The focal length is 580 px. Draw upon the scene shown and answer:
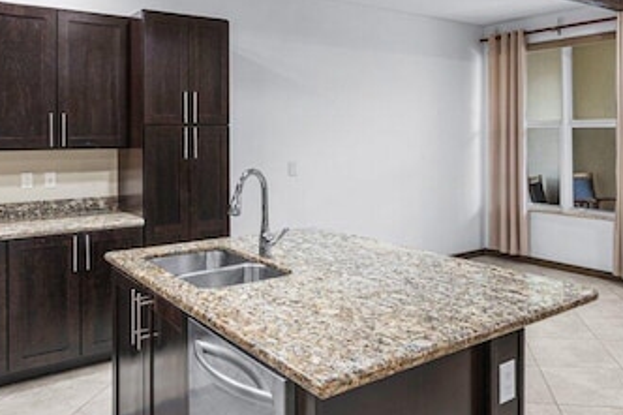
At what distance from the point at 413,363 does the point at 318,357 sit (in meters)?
0.23

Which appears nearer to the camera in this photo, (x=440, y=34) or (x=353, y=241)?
(x=353, y=241)

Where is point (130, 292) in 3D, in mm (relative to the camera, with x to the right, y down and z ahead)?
(-717, 326, 2470)

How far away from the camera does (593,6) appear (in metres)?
4.96

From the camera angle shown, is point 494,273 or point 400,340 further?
point 494,273

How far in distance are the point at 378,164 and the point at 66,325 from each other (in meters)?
3.05

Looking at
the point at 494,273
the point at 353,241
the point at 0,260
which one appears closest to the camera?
the point at 494,273

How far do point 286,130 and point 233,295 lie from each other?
3.16 m

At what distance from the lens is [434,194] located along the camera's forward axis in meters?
6.06

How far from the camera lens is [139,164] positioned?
3843 mm

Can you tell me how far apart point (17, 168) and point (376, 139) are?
9.92ft

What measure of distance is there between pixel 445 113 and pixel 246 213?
2554 millimetres

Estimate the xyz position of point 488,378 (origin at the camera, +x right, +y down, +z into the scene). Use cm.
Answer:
(52, 49, 170)

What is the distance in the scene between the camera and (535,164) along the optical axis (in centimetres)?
605

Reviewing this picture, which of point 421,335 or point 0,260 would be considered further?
point 0,260

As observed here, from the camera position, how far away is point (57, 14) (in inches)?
145

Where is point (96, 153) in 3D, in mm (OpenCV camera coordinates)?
(-1469, -394, 4150)

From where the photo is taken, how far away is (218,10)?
4512 mm

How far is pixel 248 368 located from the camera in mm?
1591

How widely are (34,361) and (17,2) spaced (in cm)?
219

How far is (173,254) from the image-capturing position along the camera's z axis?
2.60 m

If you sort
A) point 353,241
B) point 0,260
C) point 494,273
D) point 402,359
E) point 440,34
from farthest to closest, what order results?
point 440,34 > point 0,260 > point 353,241 > point 494,273 > point 402,359

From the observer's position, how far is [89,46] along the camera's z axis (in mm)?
3808
